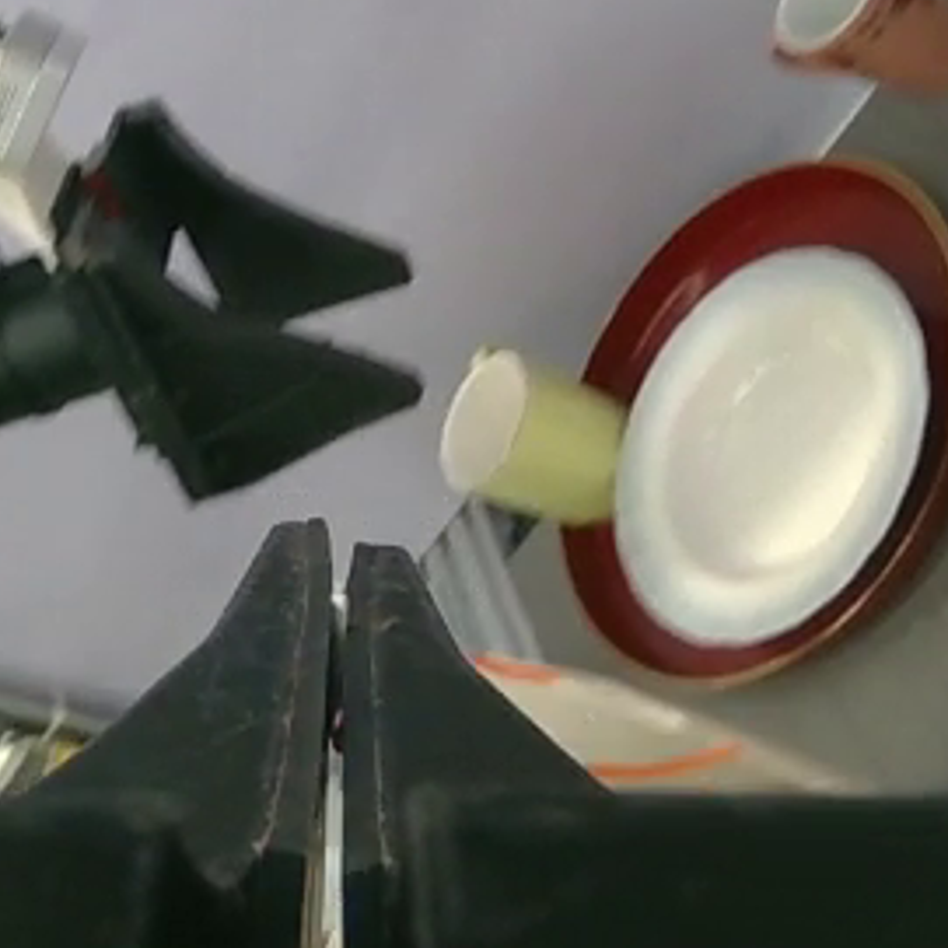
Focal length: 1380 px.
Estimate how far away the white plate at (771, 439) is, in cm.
69.7
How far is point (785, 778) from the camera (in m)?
0.357
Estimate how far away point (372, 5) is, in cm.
77.2
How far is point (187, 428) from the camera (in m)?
0.464
